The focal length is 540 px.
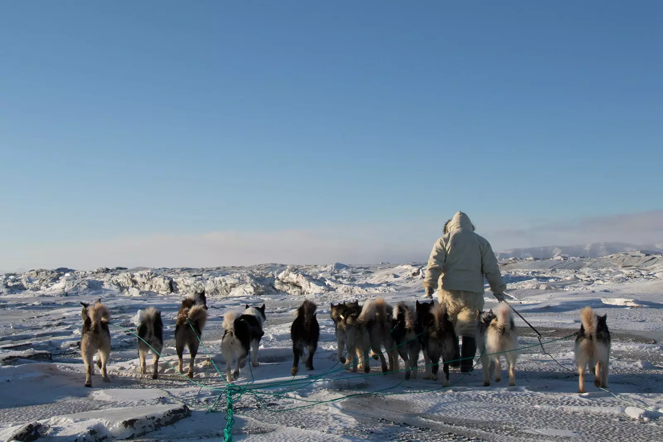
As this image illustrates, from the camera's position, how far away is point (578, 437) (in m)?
4.32

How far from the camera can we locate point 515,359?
6.20 meters

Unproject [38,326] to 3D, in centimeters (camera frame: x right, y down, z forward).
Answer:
(-825, 298, 1517)

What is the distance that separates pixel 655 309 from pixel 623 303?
1.00 metres

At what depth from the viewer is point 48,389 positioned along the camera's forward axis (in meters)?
6.70

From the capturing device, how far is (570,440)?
4.23m

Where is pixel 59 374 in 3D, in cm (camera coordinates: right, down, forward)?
(-379, 214, 751)

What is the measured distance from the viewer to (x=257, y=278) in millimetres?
28391

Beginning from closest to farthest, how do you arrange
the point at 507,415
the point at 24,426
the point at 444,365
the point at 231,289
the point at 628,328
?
the point at 24,426 < the point at 507,415 < the point at 444,365 < the point at 628,328 < the point at 231,289

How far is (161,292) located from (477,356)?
84.6 ft

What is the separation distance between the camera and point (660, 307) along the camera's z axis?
15.0 meters

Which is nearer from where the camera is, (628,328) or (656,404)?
(656,404)

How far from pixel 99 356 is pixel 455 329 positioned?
16.3 ft

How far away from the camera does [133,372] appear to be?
26.0 ft

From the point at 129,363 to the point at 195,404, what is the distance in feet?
11.2

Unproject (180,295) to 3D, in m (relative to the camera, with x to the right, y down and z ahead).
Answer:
(-8.16, 3.98, 29.06)

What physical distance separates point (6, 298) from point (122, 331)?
70.3ft

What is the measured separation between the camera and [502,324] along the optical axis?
245 inches

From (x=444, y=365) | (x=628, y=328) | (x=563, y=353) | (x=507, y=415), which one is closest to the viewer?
(x=507, y=415)

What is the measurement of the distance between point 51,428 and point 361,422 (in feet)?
8.48

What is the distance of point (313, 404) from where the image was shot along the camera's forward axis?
217 inches

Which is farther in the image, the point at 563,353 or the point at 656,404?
the point at 563,353
